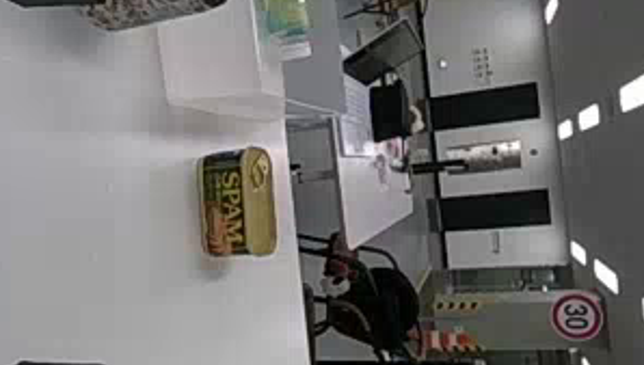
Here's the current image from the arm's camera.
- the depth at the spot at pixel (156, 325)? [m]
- About 0.359 m.
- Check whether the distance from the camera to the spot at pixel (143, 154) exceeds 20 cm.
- Yes.
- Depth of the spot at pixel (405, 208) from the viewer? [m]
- About 2.038 m.
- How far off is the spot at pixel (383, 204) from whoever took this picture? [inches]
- About 65.7 in.
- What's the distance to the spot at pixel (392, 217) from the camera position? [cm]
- About 177.7 cm.
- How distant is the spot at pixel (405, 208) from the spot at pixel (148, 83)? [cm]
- About 174.5 cm.
